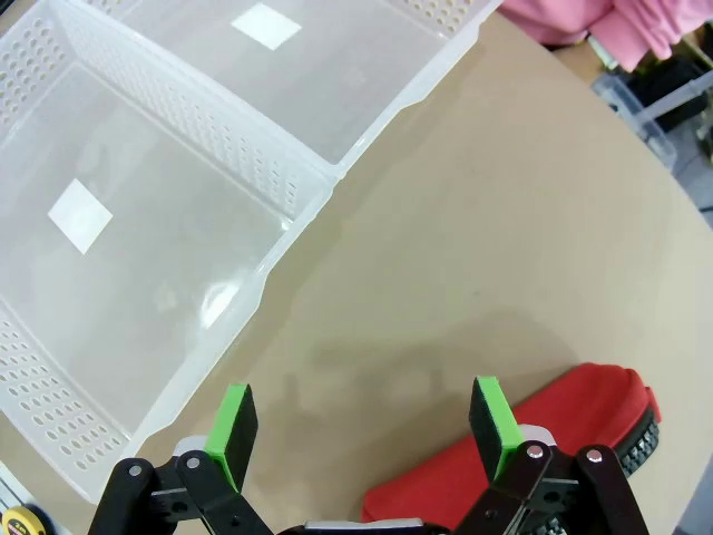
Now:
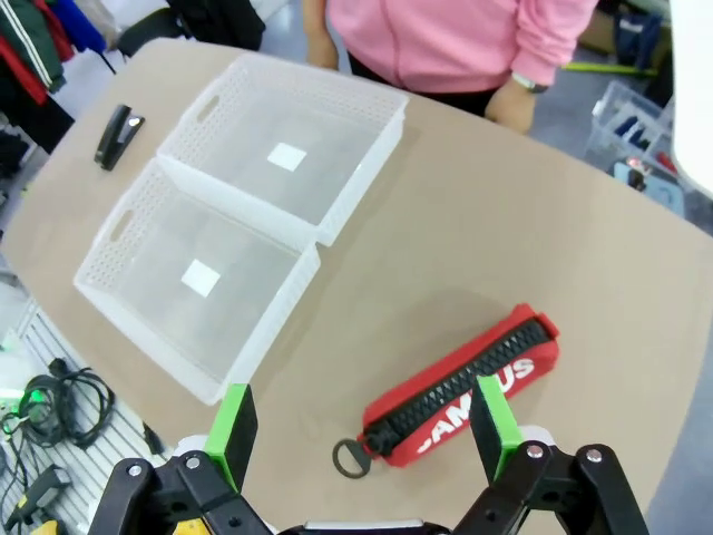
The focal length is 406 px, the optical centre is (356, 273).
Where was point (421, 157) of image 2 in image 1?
[486, 89]
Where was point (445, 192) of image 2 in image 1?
[516, 153]
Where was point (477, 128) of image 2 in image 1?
[560, 81]
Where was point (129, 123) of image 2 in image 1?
out of view
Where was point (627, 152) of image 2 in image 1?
hidden
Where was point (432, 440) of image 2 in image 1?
out of view
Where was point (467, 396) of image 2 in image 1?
hidden
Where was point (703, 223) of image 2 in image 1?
hidden
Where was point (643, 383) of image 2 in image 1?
[674, 453]
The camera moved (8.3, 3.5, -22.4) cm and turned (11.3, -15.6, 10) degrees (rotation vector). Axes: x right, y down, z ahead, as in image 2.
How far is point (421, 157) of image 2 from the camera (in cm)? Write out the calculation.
In image 1: (486, 89)
Lens distortion: too large to triangulate
Estimated depth: about 52.1 cm
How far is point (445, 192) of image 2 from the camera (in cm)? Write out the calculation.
In image 1: (516, 153)
Lens distortion: too large to triangulate
Estimated depth: about 49.9 cm
